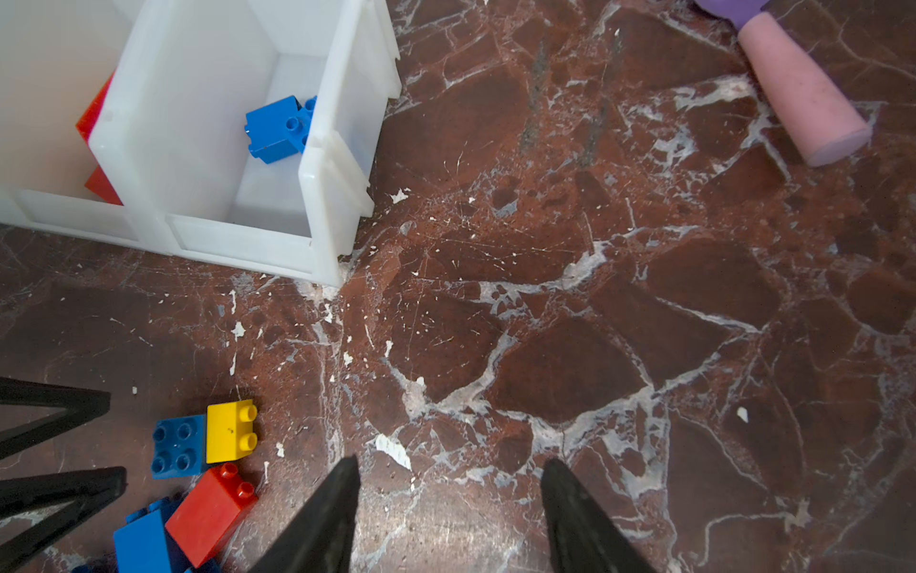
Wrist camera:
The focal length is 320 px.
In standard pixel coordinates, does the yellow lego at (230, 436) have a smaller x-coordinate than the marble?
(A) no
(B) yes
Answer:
B
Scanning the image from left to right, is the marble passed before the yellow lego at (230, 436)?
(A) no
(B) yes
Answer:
A
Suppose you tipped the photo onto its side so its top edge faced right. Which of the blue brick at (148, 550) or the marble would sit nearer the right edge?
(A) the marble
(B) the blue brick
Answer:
A
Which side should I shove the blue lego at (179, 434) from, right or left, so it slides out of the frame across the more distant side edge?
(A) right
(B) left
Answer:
B
